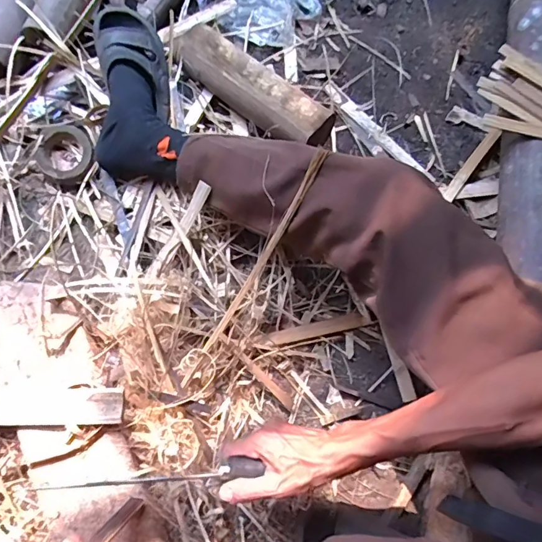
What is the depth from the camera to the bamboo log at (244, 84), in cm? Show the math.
Edges: (177, 38), (327, 141)
Real size across the view ≈ 30.1 cm
Size in the image = √((327 − 177)² + (141 − 38)²) = 182 px
Focal length ≈ 450 px
Distance from the camera = focal length × real size / size in the image = 450 × 30.1 / 182 = 74.4 cm
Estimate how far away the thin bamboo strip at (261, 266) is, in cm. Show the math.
Edges: (328, 149), (189, 384)
Real size across the view ≈ 34.6 cm
Size in the image = √((328 − 189)² + (384 − 149)²) = 273 px
Distance from the camera = focal length × real size / size in the image = 450 × 34.6 / 273 = 57.0 cm
